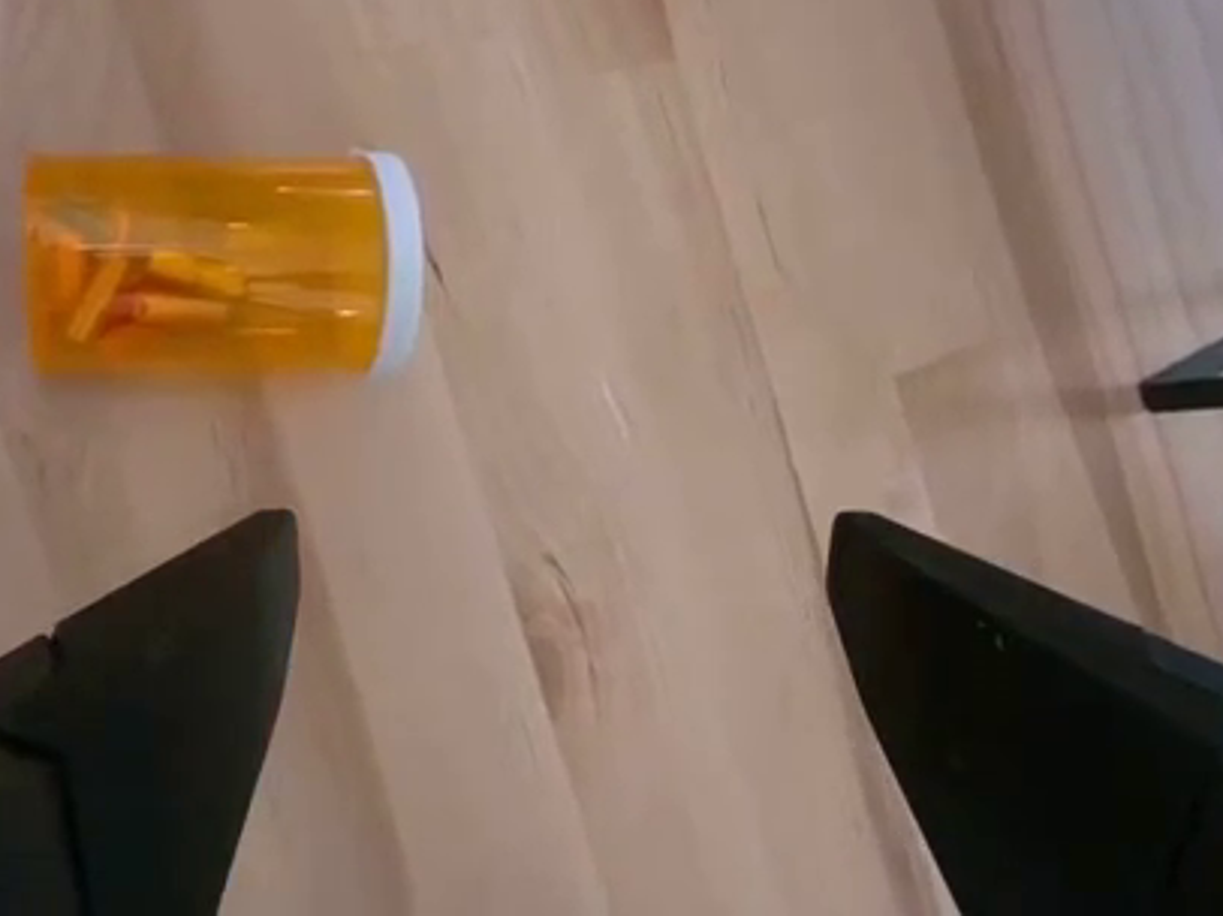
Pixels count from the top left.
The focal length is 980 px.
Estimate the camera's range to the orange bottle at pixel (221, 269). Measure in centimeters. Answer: It's roughly 18.0 centimeters from the lens.
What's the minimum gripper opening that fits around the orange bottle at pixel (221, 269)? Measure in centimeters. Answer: About 4.1 centimeters.
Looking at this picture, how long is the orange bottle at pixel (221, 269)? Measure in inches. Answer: About 2.8 inches, I think.
